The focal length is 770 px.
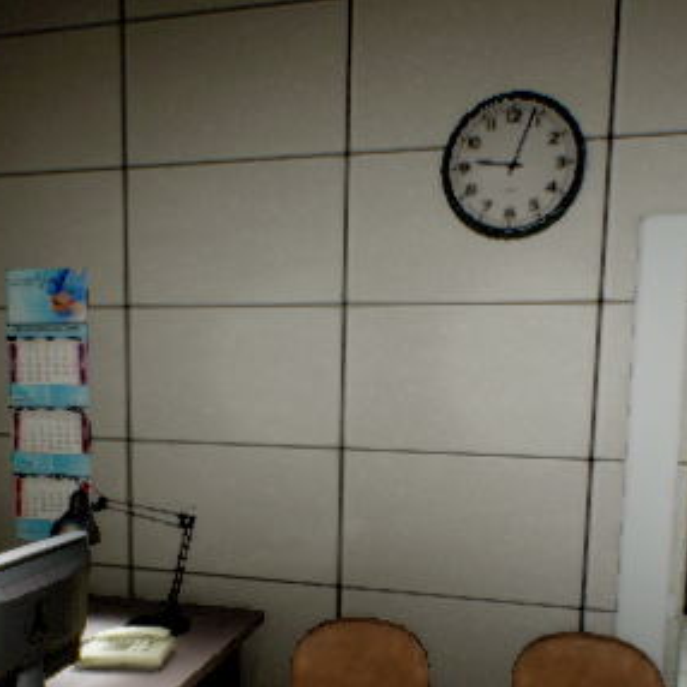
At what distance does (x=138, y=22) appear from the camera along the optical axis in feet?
9.47

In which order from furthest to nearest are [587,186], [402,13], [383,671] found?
[402,13] > [587,186] > [383,671]

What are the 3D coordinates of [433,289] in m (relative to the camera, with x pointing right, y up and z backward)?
(0.29, 0.15, -2.60)

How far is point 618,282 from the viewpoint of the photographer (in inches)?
97.4

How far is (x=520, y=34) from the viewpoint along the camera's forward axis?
2.59m

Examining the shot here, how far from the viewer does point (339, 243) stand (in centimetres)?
268

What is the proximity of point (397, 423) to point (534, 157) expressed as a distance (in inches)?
36.3

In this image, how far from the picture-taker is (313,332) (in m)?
2.68

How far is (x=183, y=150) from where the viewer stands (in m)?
2.82

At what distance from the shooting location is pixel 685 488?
2386 millimetres

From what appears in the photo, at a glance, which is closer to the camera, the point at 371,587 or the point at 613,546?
the point at 613,546

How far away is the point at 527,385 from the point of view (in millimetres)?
2513

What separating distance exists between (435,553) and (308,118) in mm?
1517

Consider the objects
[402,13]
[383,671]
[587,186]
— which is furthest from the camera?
[402,13]

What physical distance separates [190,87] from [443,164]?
0.93 meters

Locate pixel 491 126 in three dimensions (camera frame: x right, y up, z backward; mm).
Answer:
(449, 641, -2548)

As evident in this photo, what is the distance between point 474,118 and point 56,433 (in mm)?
1840

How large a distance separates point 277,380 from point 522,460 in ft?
2.87

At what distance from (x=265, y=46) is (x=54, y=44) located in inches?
31.8

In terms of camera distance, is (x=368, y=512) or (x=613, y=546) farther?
(x=368, y=512)

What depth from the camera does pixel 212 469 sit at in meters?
2.74

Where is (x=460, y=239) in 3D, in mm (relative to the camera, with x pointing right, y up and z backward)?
(369, 312, -2590)

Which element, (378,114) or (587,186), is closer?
(587,186)
